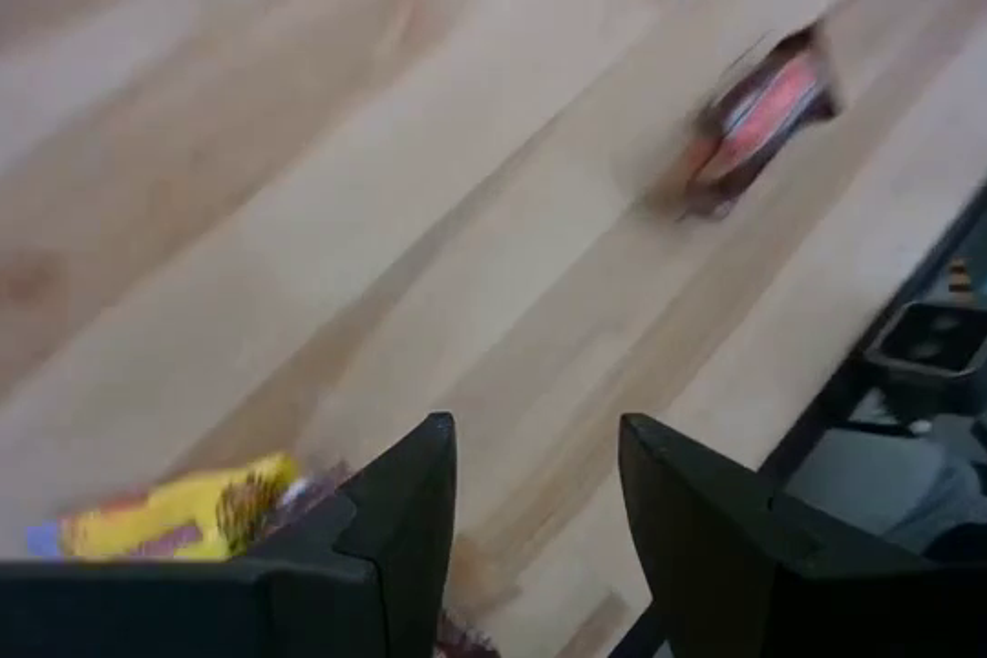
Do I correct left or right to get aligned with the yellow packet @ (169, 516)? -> Left.
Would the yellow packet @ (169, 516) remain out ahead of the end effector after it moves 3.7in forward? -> No.
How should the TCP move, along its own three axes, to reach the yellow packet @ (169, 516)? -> Left by 4.1in, down by 2.2in and forward by 1.9in.
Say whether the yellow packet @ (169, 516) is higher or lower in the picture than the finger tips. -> Lower.
